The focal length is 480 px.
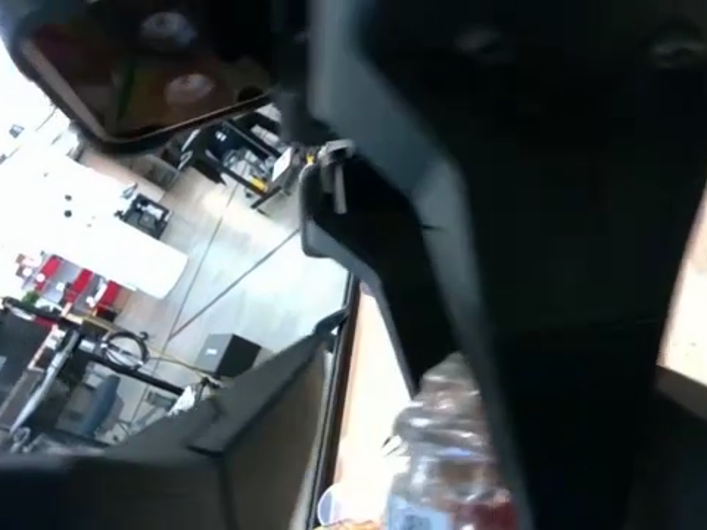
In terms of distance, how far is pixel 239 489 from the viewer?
2.59 inches

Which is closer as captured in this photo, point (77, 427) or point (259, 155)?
point (77, 427)

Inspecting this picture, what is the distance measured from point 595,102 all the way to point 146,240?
5447 millimetres

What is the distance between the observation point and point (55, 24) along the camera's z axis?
0.08 m

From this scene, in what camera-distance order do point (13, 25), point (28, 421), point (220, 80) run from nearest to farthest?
point (13, 25), point (220, 80), point (28, 421)

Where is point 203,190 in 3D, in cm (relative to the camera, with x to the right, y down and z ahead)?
(-169.5, -85.4, 569.3)

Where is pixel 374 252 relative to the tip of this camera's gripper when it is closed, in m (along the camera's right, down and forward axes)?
(-0.016, -0.023, 0.012)

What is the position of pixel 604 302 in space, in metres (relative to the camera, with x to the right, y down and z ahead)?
(0.032, 0.005, 0.058)

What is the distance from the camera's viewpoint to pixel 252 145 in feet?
17.01

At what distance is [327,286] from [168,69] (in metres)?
3.02

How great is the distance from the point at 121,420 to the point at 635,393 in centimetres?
409.8

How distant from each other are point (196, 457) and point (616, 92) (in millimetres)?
67

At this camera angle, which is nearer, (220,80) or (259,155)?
(220,80)

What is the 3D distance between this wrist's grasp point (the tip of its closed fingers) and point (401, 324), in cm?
1.3

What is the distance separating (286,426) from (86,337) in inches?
148.44

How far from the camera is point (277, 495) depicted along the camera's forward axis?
79mm

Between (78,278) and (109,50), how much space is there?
5391mm

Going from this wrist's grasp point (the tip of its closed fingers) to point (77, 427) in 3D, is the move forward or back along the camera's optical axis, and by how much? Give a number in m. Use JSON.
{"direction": "forward", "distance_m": 3.265}

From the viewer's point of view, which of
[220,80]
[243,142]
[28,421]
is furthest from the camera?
[243,142]

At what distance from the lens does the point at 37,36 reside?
3.27 inches

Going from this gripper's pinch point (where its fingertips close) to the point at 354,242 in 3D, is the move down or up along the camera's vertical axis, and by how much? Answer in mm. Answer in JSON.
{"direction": "up", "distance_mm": 26}

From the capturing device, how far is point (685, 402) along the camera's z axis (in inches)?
2.60

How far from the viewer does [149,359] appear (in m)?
3.83

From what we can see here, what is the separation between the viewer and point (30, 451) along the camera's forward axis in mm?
3115

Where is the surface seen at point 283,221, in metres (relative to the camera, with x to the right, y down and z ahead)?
(-0.625, -0.398, 4.477)

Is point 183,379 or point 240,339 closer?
point 240,339

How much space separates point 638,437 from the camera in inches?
2.41
